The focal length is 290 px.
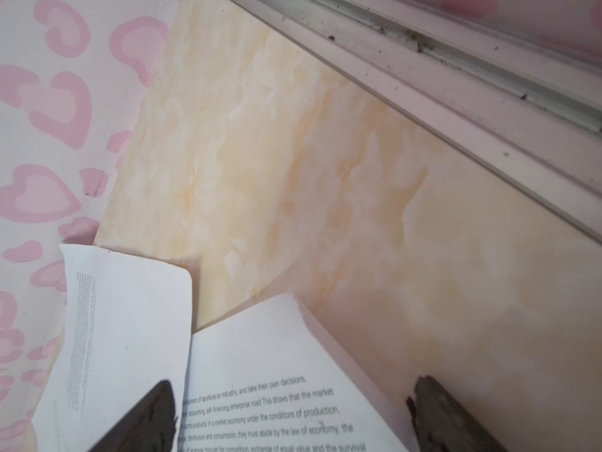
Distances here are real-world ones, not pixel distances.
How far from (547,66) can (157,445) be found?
19.3 cm

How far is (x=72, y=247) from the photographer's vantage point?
1.123ft

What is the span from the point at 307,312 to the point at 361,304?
0.091 feet

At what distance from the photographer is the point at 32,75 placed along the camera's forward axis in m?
0.25

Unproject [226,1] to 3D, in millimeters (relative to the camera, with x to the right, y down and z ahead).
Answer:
(-51, -143, 199)

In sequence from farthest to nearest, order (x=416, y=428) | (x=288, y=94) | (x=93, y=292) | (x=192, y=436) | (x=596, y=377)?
(x=93, y=292)
(x=192, y=436)
(x=288, y=94)
(x=416, y=428)
(x=596, y=377)

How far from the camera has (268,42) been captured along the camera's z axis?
0.17 m

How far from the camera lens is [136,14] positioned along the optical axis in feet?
0.85

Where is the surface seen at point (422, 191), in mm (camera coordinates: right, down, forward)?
(43, -12, 106)

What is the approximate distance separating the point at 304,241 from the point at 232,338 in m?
0.07

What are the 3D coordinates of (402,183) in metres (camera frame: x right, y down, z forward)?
(0.038, -0.015, 0.110)

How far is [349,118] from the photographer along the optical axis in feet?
0.42

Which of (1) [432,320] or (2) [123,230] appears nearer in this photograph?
(1) [432,320]

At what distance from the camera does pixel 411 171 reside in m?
0.11

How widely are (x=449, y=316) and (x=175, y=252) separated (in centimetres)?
18.1

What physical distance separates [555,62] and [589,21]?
0.79 inches

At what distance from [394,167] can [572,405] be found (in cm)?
8.2

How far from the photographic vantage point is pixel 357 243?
0.12 m

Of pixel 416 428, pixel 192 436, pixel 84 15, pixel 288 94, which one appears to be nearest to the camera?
pixel 416 428

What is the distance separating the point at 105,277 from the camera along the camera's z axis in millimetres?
292

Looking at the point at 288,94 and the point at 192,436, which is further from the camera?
the point at 192,436

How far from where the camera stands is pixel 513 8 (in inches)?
4.88

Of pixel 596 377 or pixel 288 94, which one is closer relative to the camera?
pixel 596 377
